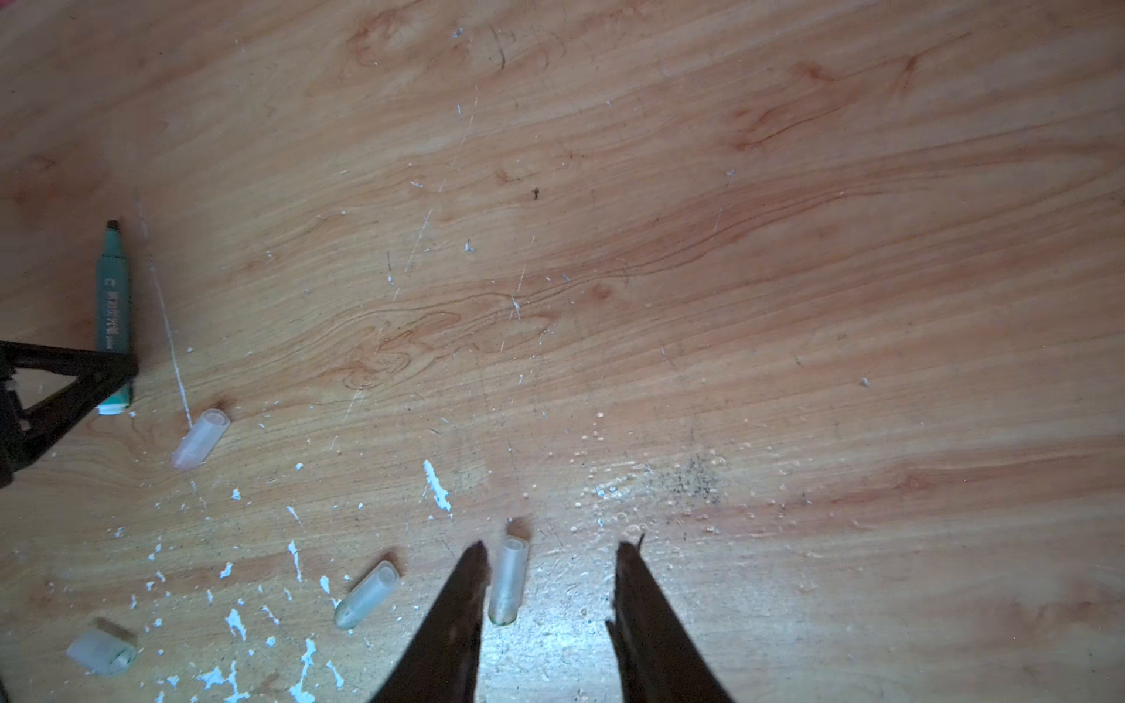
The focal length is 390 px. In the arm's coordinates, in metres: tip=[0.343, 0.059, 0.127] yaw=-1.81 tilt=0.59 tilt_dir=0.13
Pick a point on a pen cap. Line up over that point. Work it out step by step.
Pen cap: pixel (212, 423)
Going straight down, the gripper lands at: (596, 463)
Error right in the picture ≈ -0.237 m
Error up in the picture ≈ 0.015 m
Picture right, in the arm's axes = (cos(yaw), sin(yaw)) = (cos(-1.81), sin(-1.81)) = (-0.237, -0.972)
Picture up, in the arm's axes = (-sin(yaw), cos(yaw)) = (0.972, -0.237)
Move = error right × picture right + error up × picture up = -0.237 × (-0.237, -0.972) + 0.015 × (0.972, -0.237) = (0.071, 0.227) m
Target = tip + move = (0.343, 0.059) + (0.071, 0.227) = (0.414, 0.286) m
Length of the move = √(0.071² + 0.227²) = 0.238 m
Already lined up (within 0.02 m)? 0.238 ≥ 0.02, so no
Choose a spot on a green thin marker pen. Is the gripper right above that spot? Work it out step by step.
Green thin marker pen: pixel (111, 265)
Going straight down, the gripper lands at: (596, 463)
Error right in the picture ≈ -0.328 m
Error up in the picture ≈ 0.114 m
Picture right, in the arm's axes = (cos(yaw), sin(yaw)) = (cos(-1.81), sin(-1.81)) = (-0.237, -0.972)
Picture up, in the arm's axes = (-sin(yaw), cos(yaw)) = (0.972, -0.237)
Move = error right × picture right + error up × picture up = -0.328 × (-0.237, -0.972) + 0.114 × (0.972, -0.237) = (0.189, 0.292) m
Target = tip + move = (0.343, 0.059) + (0.189, 0.292) = (0.532, 0.351) m
Length of the move = √(0.189² + 0.292²) = 0.348 m
Lined up (within 0.02 m)? 0.348 ≥ 0.02, so no
